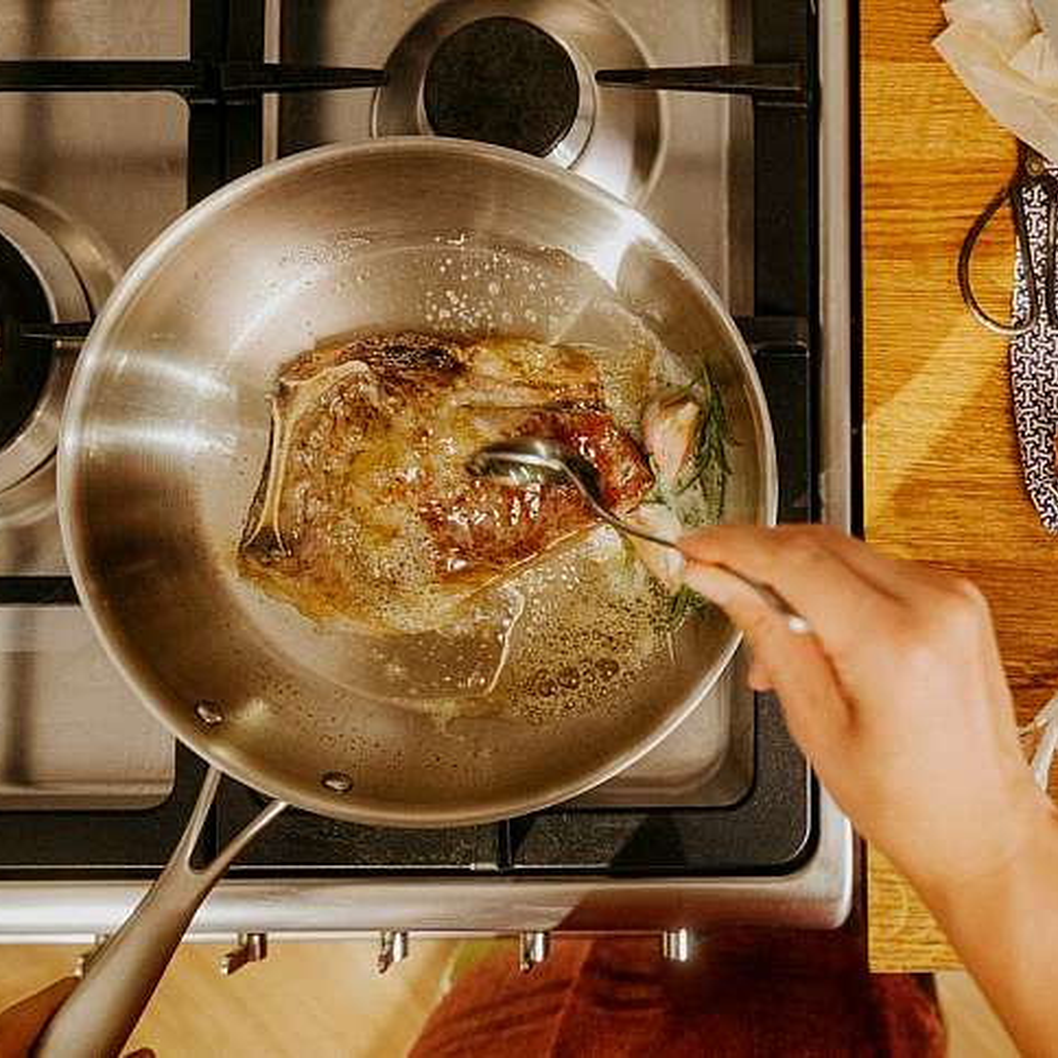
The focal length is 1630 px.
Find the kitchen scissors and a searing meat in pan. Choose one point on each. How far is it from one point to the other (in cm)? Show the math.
Kitchen scissors: at (1026, 250), depth: about 75.6 cm
Searing meat in pan: at (409, 477), depth: about 72.1 cm
Offset in the image plane: about 29.8 cm
Depth offset = 75.6 - 72.1 = 3.5 cm
Straight-line distance = sqrt(offset in the image plane^2 + depth offset^2) = sqrt(29.8^2 + 3.5^2) = 30.0 cm
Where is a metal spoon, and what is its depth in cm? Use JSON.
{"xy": [586, 482], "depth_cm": 70.2}
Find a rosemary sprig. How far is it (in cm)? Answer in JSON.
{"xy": [711, 449], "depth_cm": 71.3}
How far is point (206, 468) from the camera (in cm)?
73.2
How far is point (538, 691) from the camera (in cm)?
72.6
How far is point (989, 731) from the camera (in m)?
0.578
